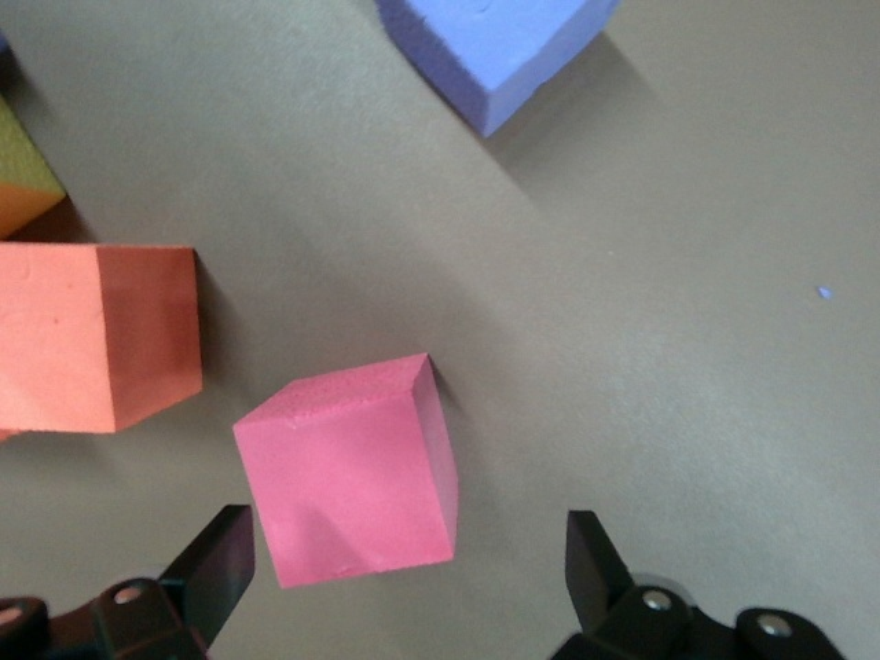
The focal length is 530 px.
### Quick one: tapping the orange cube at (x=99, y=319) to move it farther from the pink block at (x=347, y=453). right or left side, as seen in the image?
right

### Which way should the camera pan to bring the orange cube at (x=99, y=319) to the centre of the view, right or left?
left

